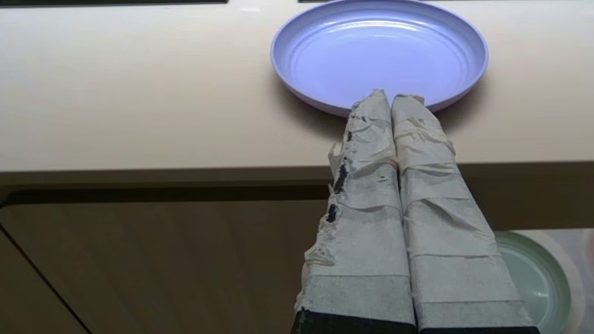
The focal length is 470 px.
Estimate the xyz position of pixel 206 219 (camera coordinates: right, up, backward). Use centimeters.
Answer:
(-7.3, -4.3, -40.4)

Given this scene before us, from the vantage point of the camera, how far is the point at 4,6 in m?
0.59

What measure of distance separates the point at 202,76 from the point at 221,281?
0.649ft

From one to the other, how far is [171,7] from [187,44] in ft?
0.30

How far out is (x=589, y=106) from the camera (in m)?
0.38

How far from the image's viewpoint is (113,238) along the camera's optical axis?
433 millimetres

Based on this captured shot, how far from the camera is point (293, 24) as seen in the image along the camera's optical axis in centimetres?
46.2

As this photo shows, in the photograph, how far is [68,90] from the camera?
0.46 metres

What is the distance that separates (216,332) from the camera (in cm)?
54.6

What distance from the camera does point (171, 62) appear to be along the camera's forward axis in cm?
47.7

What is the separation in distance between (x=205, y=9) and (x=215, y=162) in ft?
0.84

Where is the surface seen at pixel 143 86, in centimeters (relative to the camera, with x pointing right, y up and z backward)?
(-14.2, 7.5, -45.4)

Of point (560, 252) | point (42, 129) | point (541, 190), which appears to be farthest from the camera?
point (560, 252)

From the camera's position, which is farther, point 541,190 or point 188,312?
point 188,312

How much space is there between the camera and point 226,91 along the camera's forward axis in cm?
43.7

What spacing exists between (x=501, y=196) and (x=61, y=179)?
348mm

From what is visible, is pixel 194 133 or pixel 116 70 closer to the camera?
pixel 194 133

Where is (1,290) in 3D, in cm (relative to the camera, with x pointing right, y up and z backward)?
(-29.0, -12.1, -50.5)

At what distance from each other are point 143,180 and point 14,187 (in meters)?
0.12

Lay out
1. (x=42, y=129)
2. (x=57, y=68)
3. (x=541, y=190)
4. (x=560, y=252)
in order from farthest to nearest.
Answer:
(x=560, y=252), (x=57, y=68), (x=42, y=129), (x=541, y=190)

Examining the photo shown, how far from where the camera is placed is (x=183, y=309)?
51.1 cm

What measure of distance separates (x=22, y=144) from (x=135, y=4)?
23.7cm

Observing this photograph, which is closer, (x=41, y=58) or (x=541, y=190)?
(x=541, y=190)
